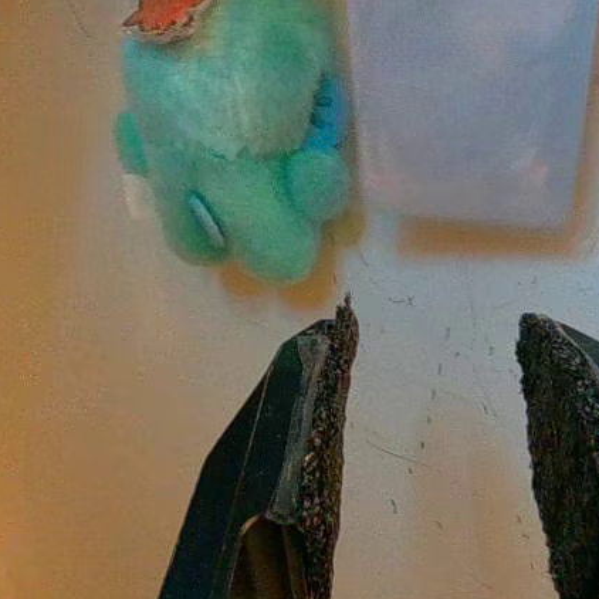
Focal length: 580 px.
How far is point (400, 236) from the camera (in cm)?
17.2
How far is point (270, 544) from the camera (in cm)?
6.9
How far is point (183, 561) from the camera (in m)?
0.065
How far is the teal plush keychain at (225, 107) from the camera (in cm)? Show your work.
Physical size ≈ 5.8 cm
Endpoints: (128, 107), (345, 107)
Size in pixels = 345 − 128 = 217 px
Depth = focal length × physical size / size in pixels = 580 × 5.8 / 217 = 15.5 cm
